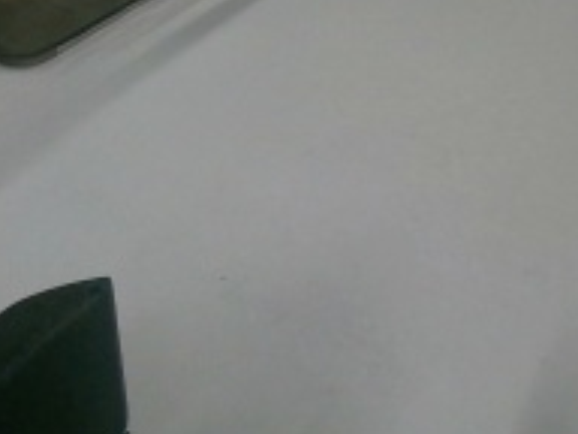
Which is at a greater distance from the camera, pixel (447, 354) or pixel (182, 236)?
pixel (182, 236)
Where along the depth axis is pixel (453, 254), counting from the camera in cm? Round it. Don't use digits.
seventeen centimetres
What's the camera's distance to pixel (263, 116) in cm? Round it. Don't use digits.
twenty centimetres
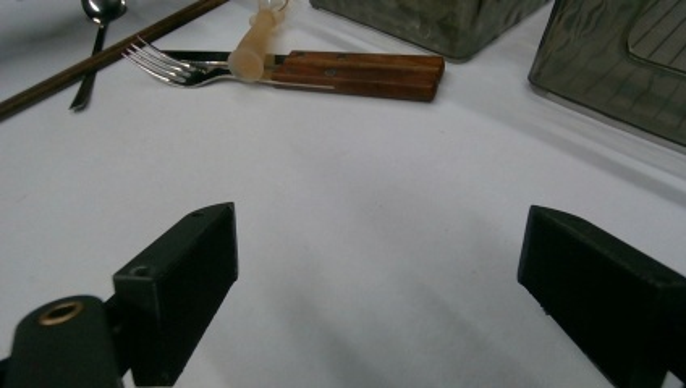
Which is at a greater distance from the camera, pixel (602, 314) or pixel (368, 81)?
pixel (368, 81)
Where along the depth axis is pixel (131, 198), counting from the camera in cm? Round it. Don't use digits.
eighteen centimetres
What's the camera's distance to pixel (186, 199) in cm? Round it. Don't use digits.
seventeen centimetres
